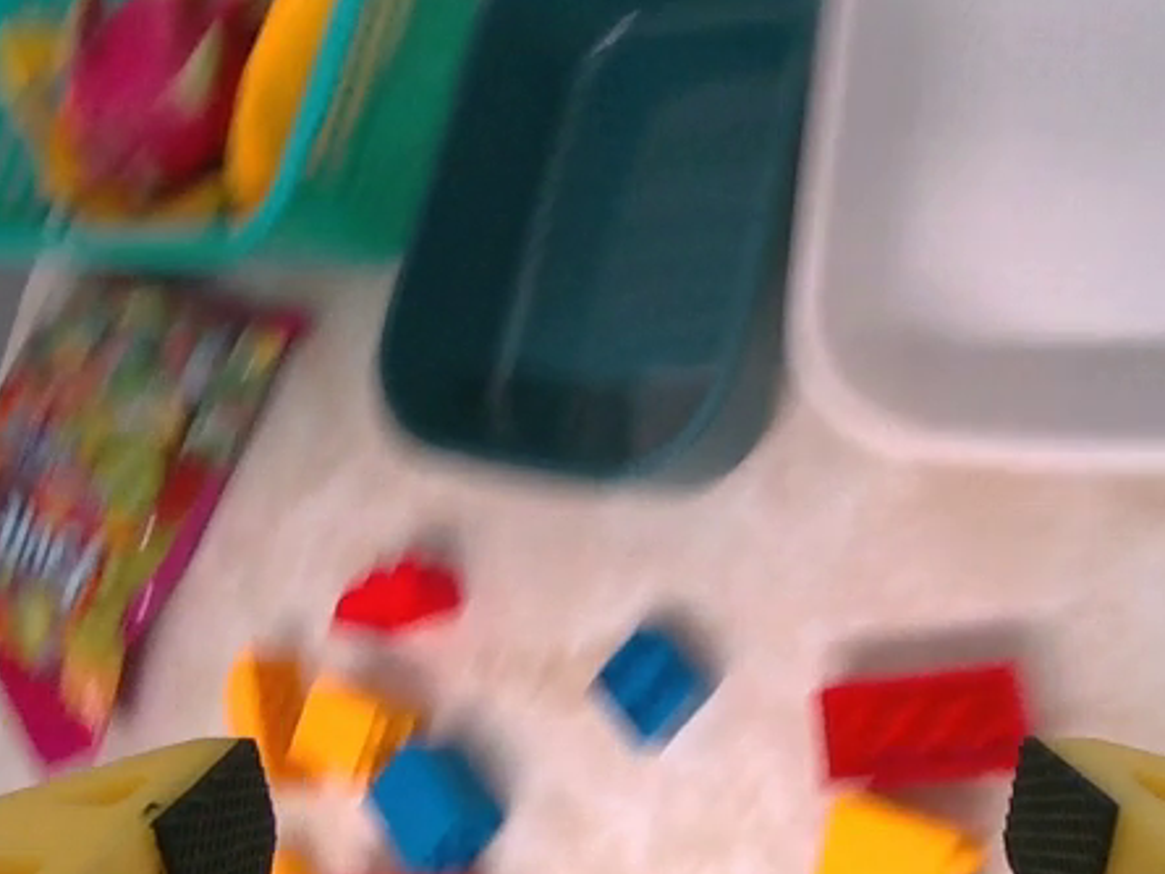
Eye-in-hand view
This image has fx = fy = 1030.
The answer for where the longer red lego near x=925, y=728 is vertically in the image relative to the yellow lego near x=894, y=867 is up.
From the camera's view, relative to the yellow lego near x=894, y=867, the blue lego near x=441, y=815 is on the left.
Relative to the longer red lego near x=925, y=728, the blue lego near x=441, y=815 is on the left in the image.
